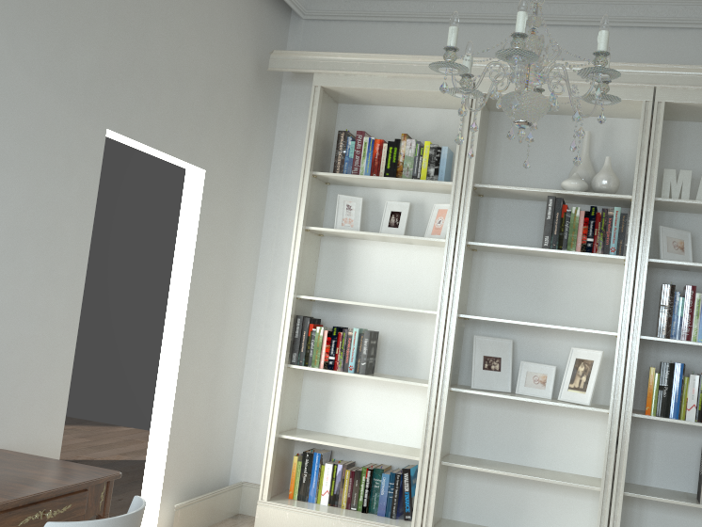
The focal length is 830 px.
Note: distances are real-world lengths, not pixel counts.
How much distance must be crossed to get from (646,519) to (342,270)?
89.6 inches

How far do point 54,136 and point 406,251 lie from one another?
2270 mm

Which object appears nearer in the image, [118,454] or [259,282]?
[259,282]

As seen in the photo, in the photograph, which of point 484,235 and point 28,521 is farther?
point 484,235

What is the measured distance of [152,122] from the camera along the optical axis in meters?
4.11

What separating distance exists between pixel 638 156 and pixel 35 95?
9.56ft

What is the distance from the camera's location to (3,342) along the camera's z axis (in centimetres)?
330

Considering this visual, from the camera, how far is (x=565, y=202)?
15.2 feet

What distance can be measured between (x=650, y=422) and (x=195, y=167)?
2.86 m

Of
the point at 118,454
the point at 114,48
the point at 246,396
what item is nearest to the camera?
the point at 114,48

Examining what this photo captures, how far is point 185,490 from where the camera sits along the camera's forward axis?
4.77 meters

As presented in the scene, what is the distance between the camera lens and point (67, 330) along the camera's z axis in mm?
3654

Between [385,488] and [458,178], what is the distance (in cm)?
181

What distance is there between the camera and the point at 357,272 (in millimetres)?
5160

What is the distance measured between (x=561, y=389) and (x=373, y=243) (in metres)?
1.44

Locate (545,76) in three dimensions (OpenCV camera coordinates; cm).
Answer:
(60, -58, 255)

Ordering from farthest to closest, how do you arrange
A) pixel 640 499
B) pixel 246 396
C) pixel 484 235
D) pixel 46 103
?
1. pixel 246 396
2. pixel 484 235
3. pixel 640 499
4. pixel 46 103

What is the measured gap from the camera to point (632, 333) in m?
4.25

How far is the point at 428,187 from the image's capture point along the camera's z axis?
16.1ft

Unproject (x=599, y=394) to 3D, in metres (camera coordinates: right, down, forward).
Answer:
(1.41, 0.74, 4.63)

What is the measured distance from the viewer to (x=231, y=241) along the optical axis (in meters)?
4.99

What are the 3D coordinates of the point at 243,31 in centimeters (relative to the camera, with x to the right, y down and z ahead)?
(-62, -134, 488)
